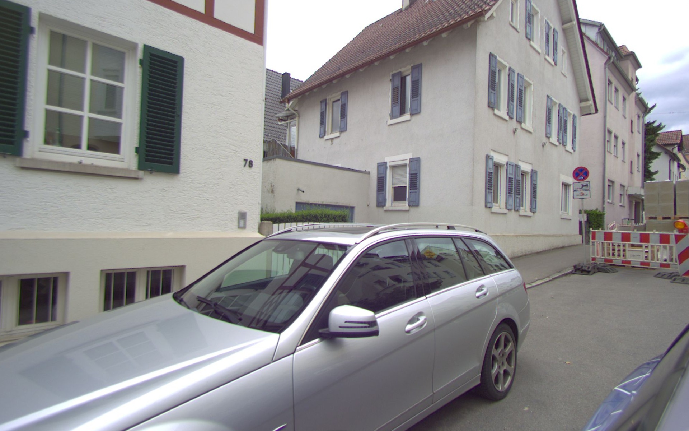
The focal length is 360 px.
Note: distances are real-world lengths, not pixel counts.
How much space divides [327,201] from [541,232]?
26.9 feet

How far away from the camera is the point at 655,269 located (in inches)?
379

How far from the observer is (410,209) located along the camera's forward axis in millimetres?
11762

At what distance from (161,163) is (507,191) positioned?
10.4 m

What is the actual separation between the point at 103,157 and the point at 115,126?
51 cm

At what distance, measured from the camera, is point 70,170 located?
4.08 meters

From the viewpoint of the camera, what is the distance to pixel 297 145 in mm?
16824

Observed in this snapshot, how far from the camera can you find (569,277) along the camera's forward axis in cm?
879

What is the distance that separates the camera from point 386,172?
41.3 feet

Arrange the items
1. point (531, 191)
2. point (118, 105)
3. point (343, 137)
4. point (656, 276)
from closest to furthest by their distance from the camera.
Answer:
point (118, 105)
point (656, 276)
point (531, 191)
point (343, 137)

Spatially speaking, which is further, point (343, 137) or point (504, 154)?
point (343, 137)

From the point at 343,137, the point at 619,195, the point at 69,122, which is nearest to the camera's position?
the point at 69,122

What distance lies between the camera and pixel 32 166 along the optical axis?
3.87 metres

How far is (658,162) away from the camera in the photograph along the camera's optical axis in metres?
37.2

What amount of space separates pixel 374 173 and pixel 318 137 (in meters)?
3.90

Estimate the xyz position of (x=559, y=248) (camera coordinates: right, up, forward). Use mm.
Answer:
(8520, -1394, 13824)

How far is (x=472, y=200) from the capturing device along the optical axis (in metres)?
10.1

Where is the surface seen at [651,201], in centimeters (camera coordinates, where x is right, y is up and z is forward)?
(1138, 34, 1300)

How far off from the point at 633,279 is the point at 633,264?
104 inches

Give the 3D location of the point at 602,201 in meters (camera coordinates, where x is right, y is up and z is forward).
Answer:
(14.45, 0.52, 19.61)

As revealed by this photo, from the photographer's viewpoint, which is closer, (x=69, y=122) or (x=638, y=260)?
(x=69, y=122)

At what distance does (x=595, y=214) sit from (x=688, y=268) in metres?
10.8
